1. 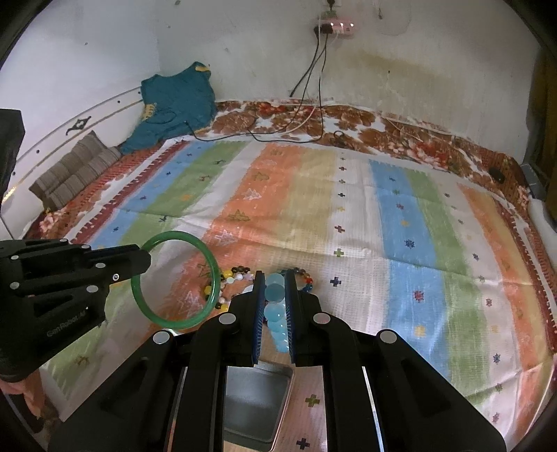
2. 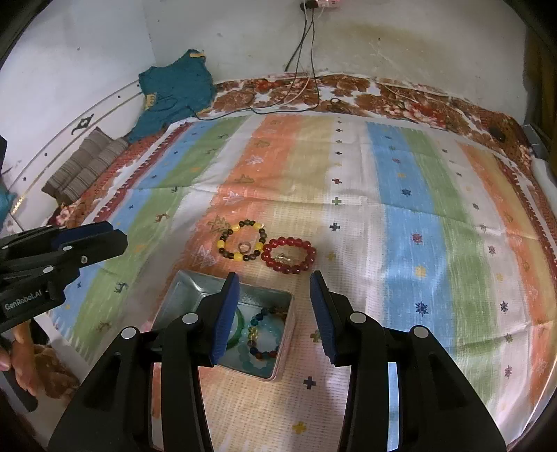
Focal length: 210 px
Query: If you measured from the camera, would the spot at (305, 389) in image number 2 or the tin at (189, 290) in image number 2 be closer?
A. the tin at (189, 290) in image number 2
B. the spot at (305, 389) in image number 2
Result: B
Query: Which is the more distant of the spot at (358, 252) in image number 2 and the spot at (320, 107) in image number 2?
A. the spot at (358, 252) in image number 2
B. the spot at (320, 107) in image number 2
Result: B
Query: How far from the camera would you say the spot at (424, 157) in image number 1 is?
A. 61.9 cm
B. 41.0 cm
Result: A
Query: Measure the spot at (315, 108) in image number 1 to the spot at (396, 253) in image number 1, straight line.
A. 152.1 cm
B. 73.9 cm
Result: B
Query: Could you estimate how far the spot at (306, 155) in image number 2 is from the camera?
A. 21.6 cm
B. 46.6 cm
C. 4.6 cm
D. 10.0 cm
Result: B
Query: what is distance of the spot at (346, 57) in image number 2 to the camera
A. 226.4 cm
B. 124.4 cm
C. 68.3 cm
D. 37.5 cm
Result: C
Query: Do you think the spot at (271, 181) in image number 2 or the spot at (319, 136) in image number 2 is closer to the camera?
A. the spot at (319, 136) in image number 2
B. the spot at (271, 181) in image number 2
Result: B
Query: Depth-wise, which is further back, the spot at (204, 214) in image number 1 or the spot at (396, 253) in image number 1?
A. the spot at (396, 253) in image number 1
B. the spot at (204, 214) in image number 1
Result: B
